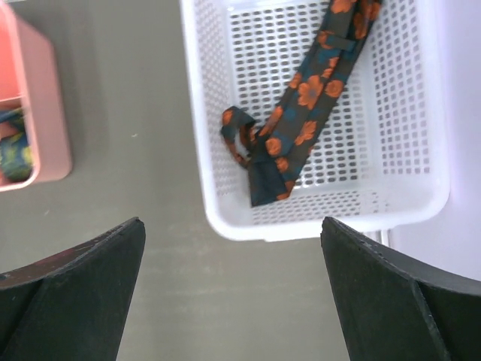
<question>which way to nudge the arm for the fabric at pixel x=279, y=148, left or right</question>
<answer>Right.</answer>
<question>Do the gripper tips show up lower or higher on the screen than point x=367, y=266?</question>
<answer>Higher.</answer>
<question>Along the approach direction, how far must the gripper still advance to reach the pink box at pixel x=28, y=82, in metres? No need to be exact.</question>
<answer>Approximately 0.25 metres.</answer>
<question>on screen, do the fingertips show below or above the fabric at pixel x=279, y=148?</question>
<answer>Below.</answer>
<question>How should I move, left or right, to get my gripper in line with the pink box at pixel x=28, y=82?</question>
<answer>Left.</answer>
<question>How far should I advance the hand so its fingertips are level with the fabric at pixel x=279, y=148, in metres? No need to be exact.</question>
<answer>Approximately 0.21 metres.</answer>
